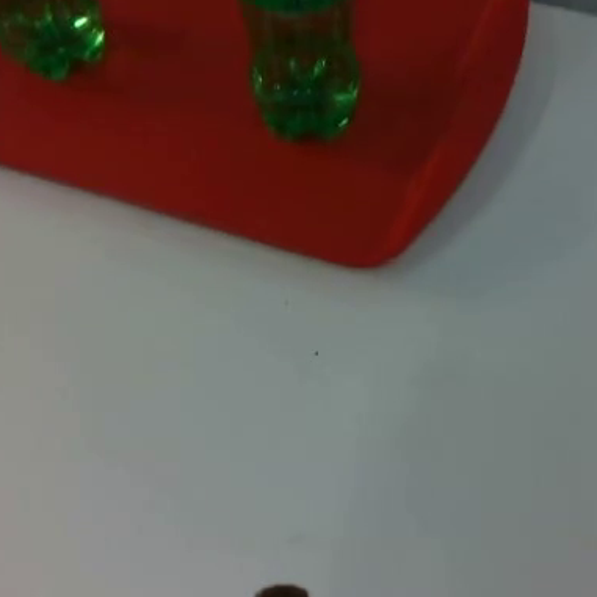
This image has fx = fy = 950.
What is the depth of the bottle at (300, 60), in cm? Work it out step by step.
Physical size ≈ 5.6 cm
Endpoints: (251, 66), (354, 54)
Size in pixels = sqrt((354 - 251)^2 + (66 - 54)^2) = 104 px
Distance from the camera = focal length * physical size / size in pixels = 950 * 5.6 / 104 = 51.2 cm
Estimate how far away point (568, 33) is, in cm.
58.7
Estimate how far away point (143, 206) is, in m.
0.531
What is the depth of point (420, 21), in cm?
59.1
